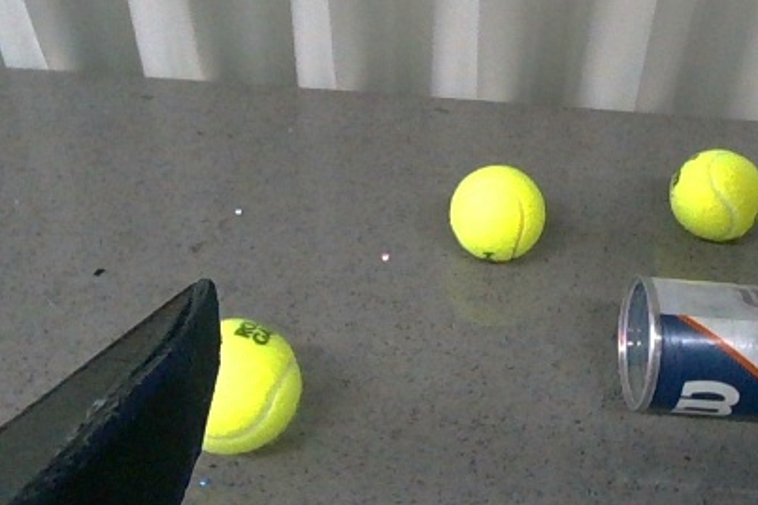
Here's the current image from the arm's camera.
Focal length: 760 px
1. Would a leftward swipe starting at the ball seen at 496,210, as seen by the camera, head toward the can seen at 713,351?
no
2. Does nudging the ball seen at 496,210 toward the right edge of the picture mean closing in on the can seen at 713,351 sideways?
yes
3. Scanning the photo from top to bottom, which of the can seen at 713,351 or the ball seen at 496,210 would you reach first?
the ball
